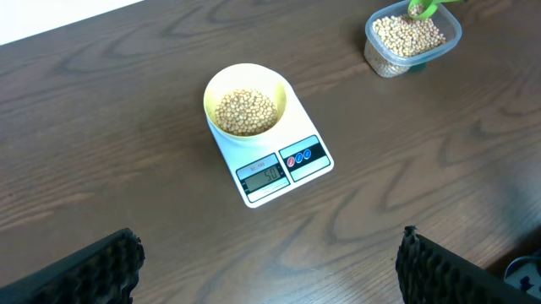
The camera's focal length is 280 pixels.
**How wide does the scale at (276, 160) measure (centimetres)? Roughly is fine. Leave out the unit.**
15

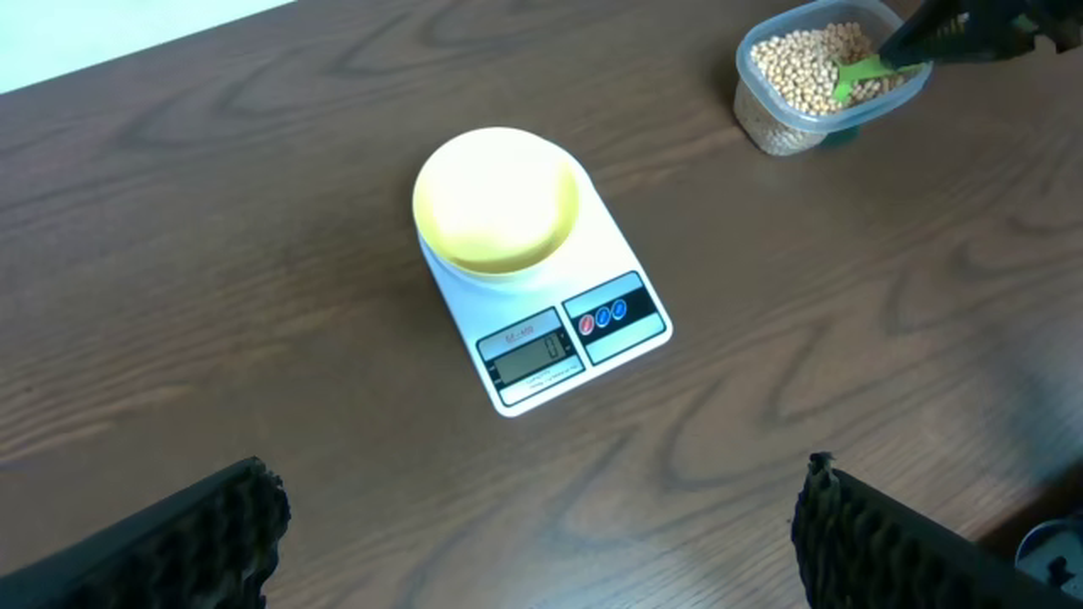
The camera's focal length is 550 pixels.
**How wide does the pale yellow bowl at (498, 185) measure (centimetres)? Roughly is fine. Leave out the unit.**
12

